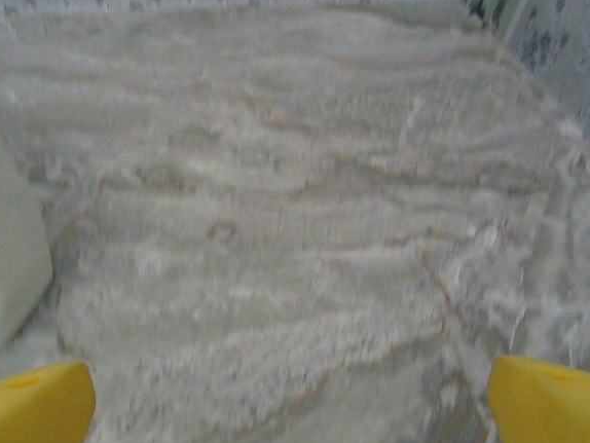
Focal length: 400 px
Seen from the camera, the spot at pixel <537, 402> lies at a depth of 3 in.
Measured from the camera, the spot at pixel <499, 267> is 7 in away.
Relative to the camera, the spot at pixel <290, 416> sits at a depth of 6 in.
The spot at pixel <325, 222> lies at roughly 8 in from the camera.
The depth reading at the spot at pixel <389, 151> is 9 in.
